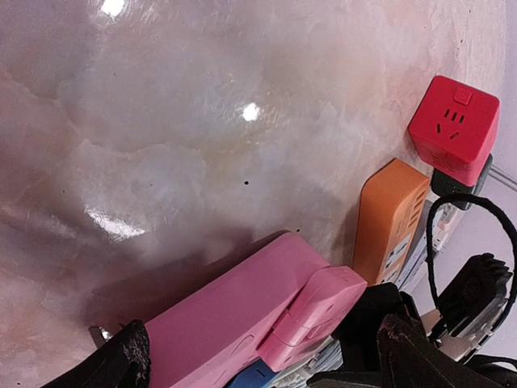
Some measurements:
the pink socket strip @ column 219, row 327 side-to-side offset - 19 mm left
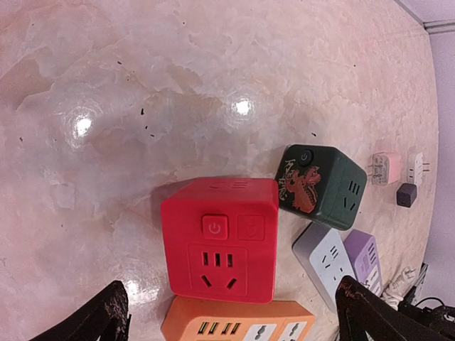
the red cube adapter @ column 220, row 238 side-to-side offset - 5 mm left
